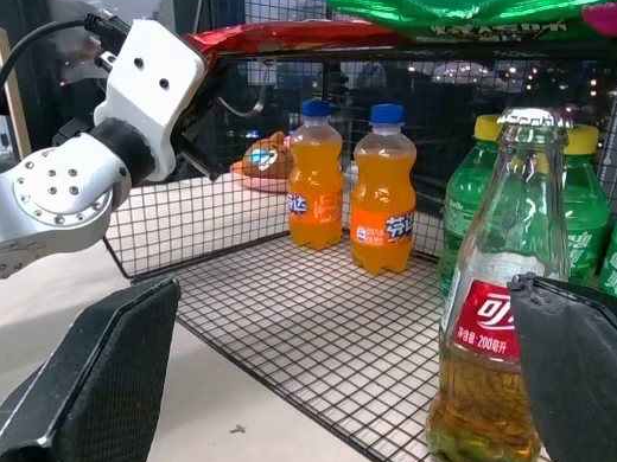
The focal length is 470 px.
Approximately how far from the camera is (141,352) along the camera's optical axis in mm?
77

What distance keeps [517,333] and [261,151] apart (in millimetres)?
662

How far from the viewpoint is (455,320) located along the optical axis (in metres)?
0.217

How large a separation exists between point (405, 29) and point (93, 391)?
0.225 m

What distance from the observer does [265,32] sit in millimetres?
296

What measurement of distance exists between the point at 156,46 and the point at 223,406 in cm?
21.8

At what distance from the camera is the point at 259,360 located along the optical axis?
0.320m

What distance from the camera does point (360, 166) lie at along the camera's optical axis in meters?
0.437

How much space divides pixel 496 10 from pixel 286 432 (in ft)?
0.780

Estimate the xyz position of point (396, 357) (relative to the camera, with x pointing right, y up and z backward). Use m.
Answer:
(0.062, -0.088, -0.324)

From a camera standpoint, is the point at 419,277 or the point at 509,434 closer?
the point at 509,434

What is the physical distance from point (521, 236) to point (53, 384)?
0.618 ft

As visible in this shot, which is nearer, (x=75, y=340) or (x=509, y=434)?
(x=75, y=340)

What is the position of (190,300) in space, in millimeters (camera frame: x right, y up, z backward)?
(-102, -60, -399)

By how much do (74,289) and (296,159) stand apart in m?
0.252

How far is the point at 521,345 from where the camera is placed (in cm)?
9.3

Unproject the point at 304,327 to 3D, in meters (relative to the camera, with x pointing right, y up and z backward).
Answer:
(-0.003, -0.075, -0.360)

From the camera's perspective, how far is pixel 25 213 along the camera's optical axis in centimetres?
26.2

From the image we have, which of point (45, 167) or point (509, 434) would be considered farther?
point (45, 167)

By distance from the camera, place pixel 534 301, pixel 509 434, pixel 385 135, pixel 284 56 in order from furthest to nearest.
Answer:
1. pixel 385 135
2. pixel 284 56
3. pixel 509 434
4. pixel 534 301

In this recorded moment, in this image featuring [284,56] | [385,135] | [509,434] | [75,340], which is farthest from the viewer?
[385,135]

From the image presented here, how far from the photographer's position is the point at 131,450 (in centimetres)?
7.1

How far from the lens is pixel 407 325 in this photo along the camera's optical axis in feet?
1.192
